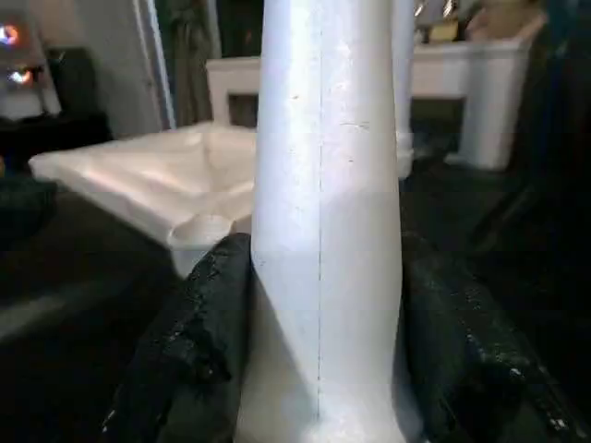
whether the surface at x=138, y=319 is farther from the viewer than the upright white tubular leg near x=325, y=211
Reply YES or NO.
YES
